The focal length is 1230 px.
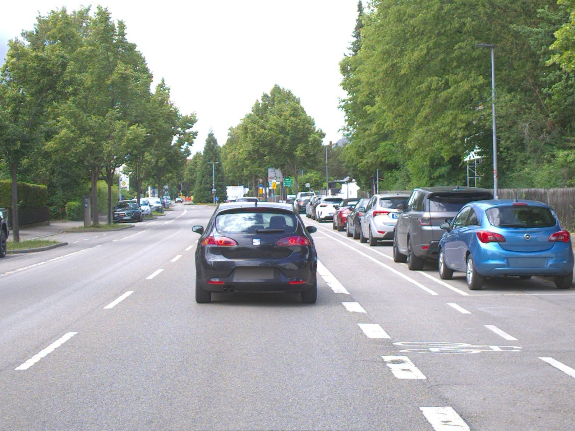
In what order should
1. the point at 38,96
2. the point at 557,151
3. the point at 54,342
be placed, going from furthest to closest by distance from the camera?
1. the point at 38,96
2. the point at 557,151
3. the point at 54,342

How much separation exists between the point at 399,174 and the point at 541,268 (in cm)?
5650

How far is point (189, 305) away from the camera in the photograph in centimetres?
1727

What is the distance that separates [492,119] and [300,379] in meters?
32.2

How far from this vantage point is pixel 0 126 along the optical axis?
39759 mm

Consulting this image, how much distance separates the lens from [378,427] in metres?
8.26

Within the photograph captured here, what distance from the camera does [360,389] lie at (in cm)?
977

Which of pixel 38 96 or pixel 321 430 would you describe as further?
pixel 38 96

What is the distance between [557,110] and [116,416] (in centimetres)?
3199

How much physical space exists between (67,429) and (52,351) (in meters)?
4.14

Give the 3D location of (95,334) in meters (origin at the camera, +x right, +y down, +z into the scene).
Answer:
(-2.14, 1.31, 13.68)

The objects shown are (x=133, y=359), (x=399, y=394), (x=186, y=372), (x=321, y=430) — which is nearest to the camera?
(x=321, y=430)

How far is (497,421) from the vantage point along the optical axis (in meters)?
8.44

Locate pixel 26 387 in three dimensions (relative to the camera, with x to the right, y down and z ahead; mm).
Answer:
(-2107, 1379, 9914)

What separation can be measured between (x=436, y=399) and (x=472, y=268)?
12.0m

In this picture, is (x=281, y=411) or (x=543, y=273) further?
(x=543, y=273)

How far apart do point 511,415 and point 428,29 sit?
34737 mm

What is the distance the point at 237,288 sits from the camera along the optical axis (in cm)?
1655

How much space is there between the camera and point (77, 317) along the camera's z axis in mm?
15582

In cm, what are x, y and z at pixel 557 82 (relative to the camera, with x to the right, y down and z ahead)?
(877, -428, 4004)

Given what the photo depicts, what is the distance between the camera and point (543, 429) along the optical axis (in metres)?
8.22

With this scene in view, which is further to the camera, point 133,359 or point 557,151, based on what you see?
point 557,151

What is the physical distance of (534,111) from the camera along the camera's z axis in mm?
39779
